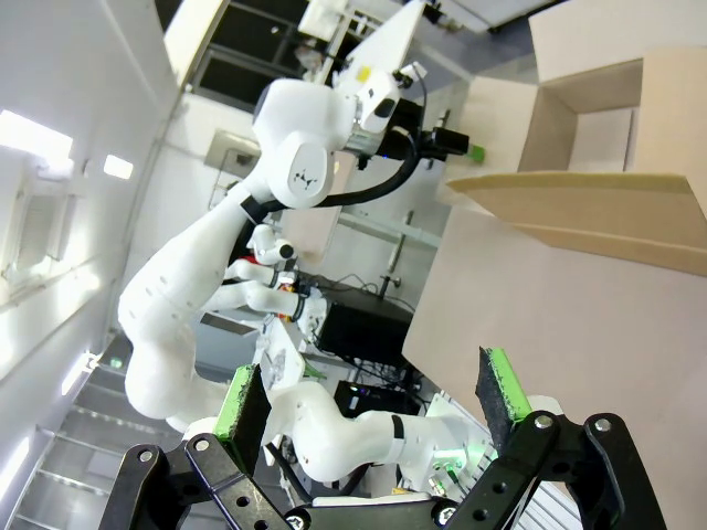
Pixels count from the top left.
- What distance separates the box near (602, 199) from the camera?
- 32.2 centimeters
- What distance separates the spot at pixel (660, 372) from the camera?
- 37.8 centimeters
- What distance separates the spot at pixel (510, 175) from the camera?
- 38.8 centimeters
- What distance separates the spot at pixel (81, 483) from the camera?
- 273.7 centimeters
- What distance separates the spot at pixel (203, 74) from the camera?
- 488.4 centimeters
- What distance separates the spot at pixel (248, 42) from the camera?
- 498.9 centimeters
